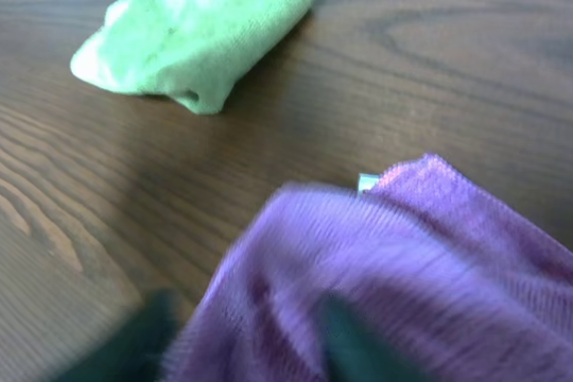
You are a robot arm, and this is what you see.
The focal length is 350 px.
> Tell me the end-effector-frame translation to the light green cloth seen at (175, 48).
5.1 centimetres to the left, 6.1 centimetres up, 19.6 centimetres forward
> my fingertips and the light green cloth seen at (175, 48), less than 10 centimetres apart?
No
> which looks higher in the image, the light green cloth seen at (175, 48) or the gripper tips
The light green cloth seen at (175, 48)
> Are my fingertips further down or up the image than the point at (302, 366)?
Up
